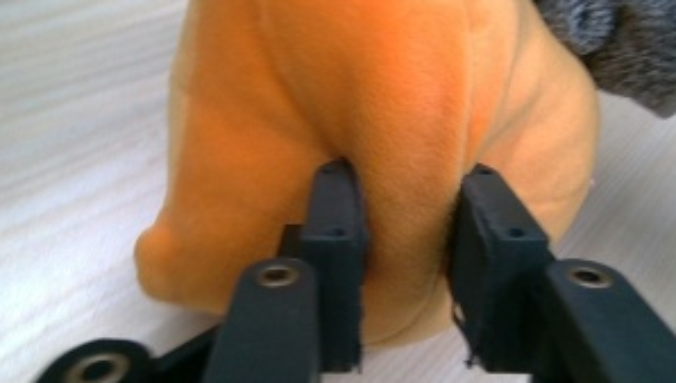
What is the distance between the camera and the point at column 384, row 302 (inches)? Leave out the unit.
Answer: 4
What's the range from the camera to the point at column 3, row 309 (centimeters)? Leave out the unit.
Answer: 14
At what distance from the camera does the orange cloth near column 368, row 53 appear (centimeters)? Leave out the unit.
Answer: 9
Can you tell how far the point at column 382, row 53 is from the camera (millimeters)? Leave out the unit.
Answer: 85
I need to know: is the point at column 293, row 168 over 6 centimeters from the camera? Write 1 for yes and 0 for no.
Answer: 1
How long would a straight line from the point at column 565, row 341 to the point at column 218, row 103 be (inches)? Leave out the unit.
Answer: 3
